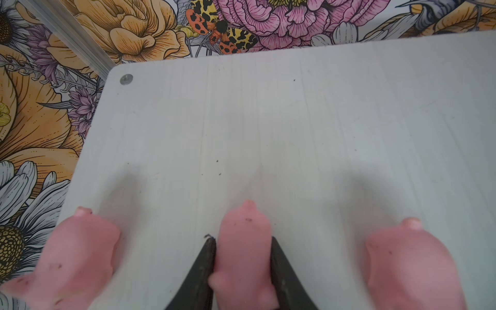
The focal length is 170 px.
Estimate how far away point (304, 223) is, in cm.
10.2
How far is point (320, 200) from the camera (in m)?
0.106
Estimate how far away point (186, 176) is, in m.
0.120
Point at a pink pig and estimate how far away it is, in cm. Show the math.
Location: (243, 255)
Endpoints: (215, 259), (270, 254)
Size in the image = √((270 − 215)² + (259 − 254)²) = 55 px
True size ≈ 2.5 cm
Depth = focal length × true size / size in the image = 170 × 2.5 / 55 = 7.7 cm
